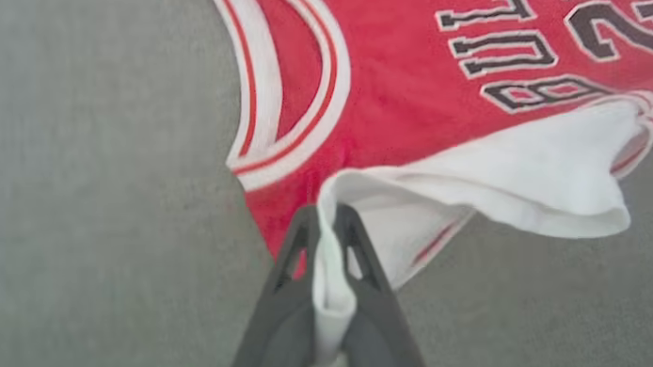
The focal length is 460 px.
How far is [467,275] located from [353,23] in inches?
5.97

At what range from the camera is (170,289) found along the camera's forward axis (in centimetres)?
22.6

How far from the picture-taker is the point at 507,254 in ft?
0.778

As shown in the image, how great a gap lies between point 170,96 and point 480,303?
0.193 m

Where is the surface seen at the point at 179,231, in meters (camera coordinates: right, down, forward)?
(-0.073, 0.023, 0.231)

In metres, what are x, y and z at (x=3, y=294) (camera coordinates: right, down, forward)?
(-0.152, 0.052, 0.221)

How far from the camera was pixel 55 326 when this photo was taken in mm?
220

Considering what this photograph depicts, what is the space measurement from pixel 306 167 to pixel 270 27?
0.295 ft

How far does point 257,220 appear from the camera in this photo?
0.231 m

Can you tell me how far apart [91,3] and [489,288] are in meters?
0.280

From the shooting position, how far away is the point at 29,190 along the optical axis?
234 mm

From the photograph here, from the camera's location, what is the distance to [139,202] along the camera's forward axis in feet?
0.766

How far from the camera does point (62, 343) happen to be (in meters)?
0.219

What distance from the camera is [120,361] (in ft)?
0.718

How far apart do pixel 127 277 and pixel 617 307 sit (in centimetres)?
24.2

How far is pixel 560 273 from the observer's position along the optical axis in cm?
23.7

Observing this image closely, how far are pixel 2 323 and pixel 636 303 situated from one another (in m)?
0.308

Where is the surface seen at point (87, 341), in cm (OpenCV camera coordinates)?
(-11.0, 7.2, 21.9)
